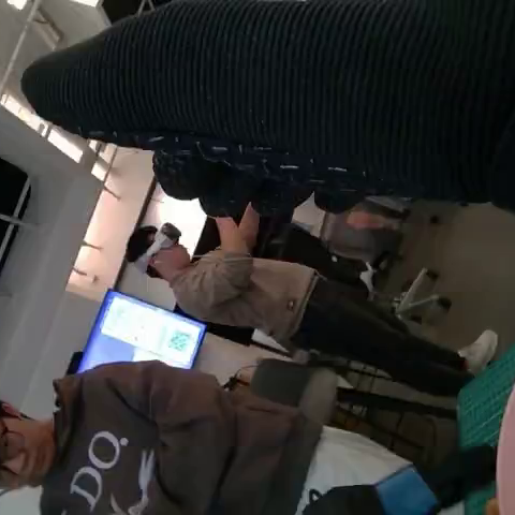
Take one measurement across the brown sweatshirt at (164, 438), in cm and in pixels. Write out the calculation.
Real size ~ 49.0 cm
Endpoints: (57, 438), (318, 438)
Apparent size = 318 - 57 = 261 px
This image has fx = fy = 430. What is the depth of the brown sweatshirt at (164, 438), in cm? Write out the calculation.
Distance from the camera = focal length * real size / apparent size = 430 * 49.0 / 261 = 80.7 cm
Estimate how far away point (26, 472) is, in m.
0.765
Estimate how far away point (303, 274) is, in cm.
135.9
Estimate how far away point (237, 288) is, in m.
1.280
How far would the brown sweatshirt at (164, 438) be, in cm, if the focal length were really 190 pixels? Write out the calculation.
Distance from the camera = focal length * real size / apparent size = 190 * 49.0 / 261 = 35.7 cm
